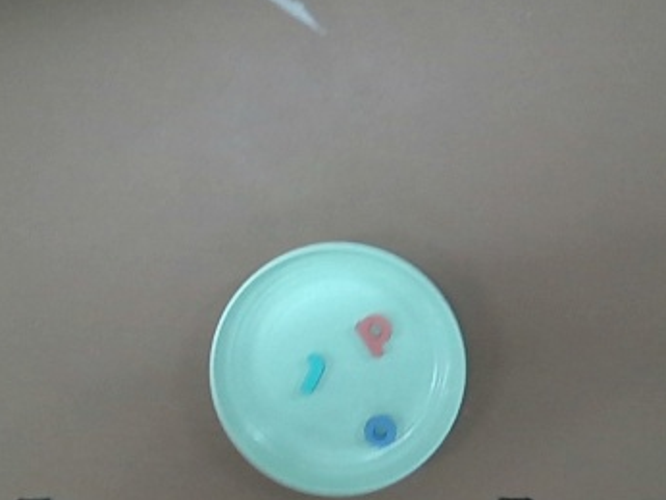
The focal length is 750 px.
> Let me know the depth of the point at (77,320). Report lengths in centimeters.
It's 59.8 centimeters away.
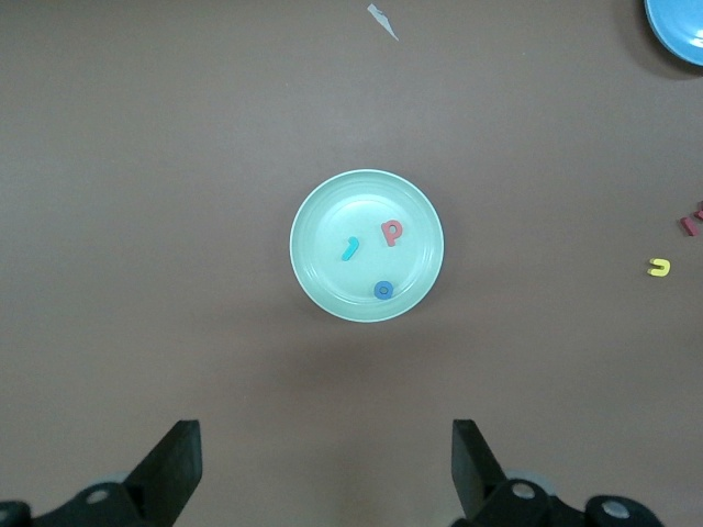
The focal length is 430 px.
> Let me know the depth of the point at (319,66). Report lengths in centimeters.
It's 53.4 centimeters away.
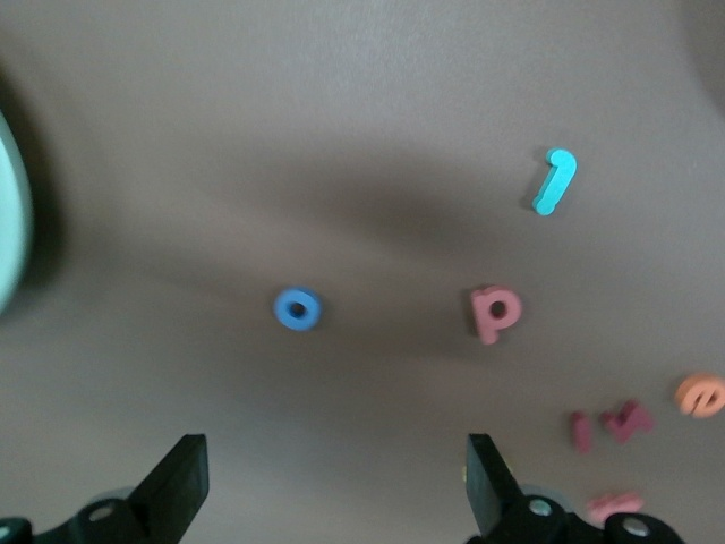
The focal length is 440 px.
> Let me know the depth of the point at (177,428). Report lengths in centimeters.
It's 29.6 centimeters away.
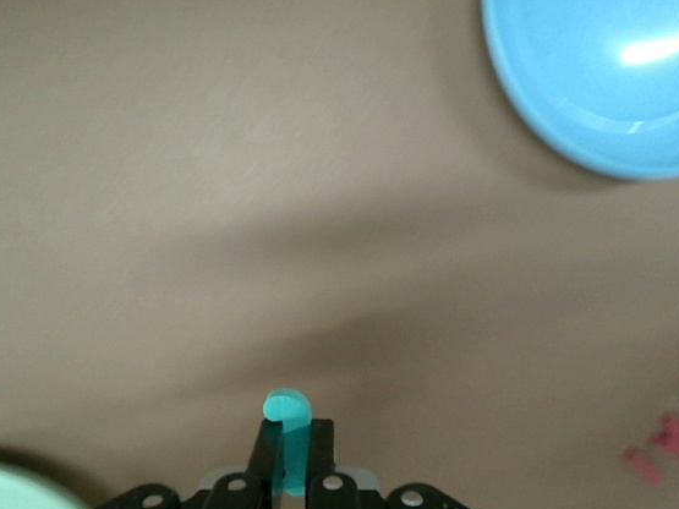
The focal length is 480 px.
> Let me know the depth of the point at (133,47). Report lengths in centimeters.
It's 25.8 centimeters away.
